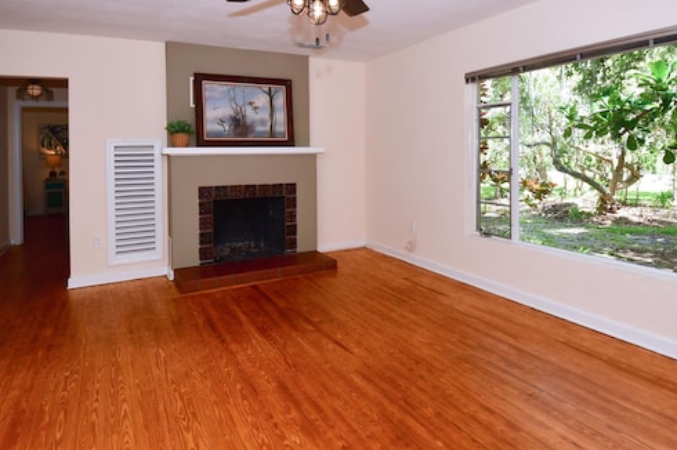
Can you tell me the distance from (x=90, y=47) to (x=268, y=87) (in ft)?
6.13

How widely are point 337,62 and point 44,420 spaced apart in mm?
5002

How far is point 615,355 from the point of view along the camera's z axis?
3.07 m

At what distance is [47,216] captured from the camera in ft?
33.3

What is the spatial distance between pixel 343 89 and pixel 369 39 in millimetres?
1269

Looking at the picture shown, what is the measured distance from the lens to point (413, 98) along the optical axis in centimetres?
534

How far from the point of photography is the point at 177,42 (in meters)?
4.99

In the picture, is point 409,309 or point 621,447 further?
point 409,309

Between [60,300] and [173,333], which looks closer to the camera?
[173,333]

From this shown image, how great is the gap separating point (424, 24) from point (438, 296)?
2.57 meters

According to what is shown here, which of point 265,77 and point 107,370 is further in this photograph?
point 265,77

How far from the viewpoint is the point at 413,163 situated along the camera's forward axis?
543cm

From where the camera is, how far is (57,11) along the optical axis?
3.87 meters

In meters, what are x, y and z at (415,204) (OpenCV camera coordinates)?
(0.90, -0.24, 5.48)

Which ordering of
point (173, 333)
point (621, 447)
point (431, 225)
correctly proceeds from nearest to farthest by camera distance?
1. point (621, 447)
2. point (173, 333)
3. point (431, 225)

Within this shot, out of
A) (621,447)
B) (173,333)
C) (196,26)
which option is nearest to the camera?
(621,447)

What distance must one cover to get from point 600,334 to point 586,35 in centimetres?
220

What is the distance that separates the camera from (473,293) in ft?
14.5

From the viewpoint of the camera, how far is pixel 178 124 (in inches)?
193

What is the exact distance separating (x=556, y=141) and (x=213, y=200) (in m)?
3.54

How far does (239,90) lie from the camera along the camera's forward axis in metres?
5.34

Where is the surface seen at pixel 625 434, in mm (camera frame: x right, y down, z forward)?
(1354, 986, 2233)

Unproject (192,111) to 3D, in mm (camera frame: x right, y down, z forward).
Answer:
(-1614, -1266, 5180)
